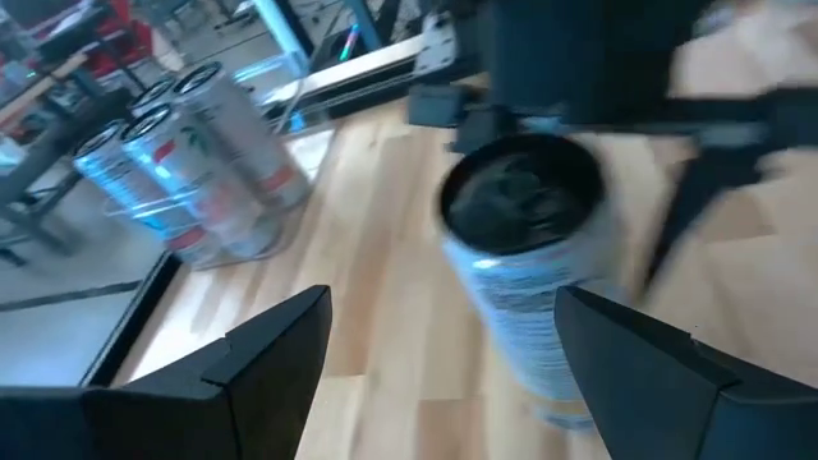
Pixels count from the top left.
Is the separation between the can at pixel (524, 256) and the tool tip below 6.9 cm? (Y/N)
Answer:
Y
